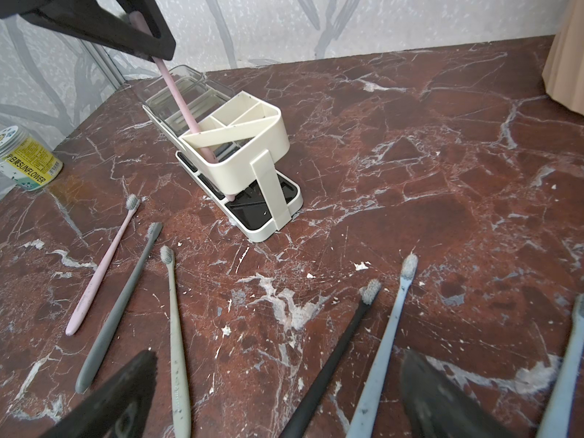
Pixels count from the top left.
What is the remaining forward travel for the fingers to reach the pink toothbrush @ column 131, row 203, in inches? Something like 10.8 in.
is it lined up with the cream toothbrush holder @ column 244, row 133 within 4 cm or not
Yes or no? no
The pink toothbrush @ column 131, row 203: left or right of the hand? The answer is left.
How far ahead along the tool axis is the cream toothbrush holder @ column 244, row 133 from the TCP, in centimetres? The cream toothbrush holder @ column 244, row 133: 17.1 cm.
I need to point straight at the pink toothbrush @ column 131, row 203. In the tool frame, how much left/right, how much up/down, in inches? To line the gripper up with the pink toothbrush @ column 131, row 203 in its own frame, it should move 8.5 in left and 2.1 in down.
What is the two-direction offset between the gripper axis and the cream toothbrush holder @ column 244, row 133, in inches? The gripper should go 1.2 in left and 2.1 in up.
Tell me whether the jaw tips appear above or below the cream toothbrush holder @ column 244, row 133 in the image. In the image, the jaw tips are below the cream toothbrush holder @ column 244, row 133.
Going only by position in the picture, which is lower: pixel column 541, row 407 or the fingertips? Pixel column 541, row 407 is lower in the picture.
